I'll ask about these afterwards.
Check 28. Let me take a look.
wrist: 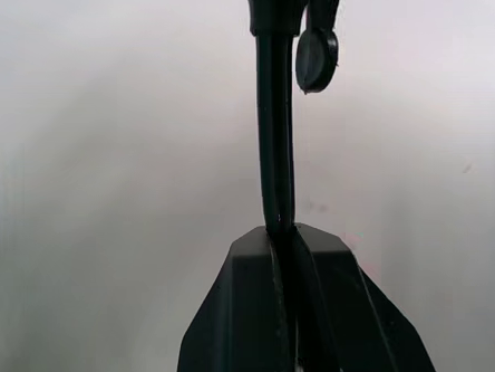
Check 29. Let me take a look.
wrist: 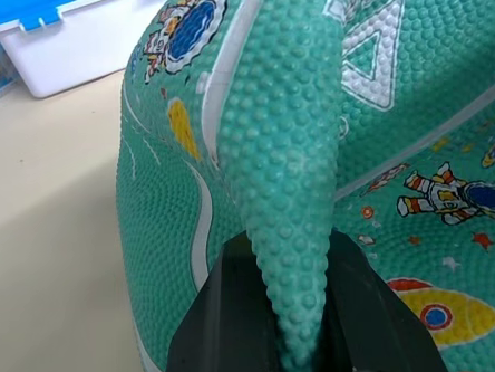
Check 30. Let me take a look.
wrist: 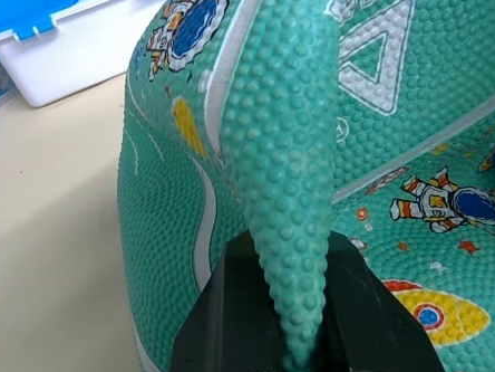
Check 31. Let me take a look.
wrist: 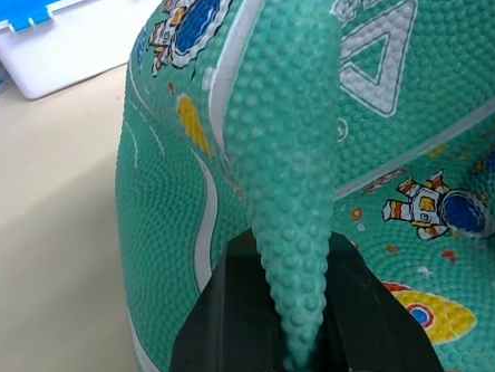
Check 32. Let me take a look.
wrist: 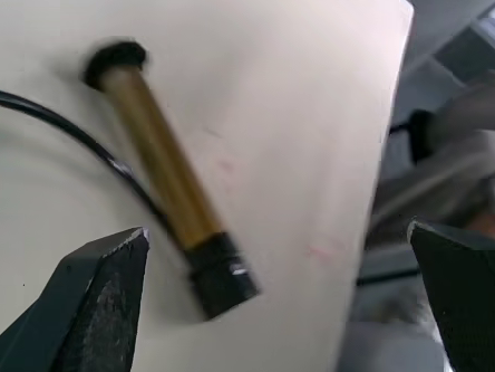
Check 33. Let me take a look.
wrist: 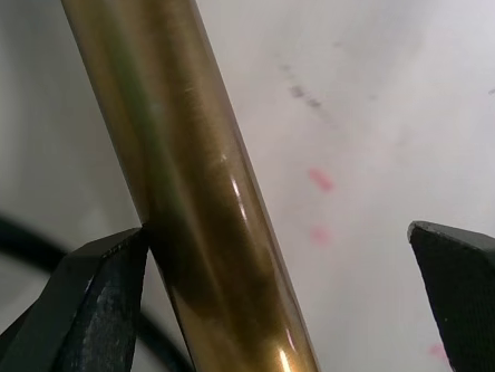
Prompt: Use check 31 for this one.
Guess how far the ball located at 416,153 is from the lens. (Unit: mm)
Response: 134 mm

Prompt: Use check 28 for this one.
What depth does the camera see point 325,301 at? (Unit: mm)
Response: 66 mm

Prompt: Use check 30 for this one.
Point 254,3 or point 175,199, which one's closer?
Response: point 254,3

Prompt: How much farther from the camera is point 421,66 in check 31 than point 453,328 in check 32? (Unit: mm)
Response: 35 mm

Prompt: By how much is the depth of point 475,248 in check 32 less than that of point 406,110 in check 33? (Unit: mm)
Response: 100 mm

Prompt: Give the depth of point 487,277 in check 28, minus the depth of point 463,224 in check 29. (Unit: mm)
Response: 105 mm

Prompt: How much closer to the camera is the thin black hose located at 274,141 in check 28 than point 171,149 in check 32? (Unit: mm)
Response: 178 mm

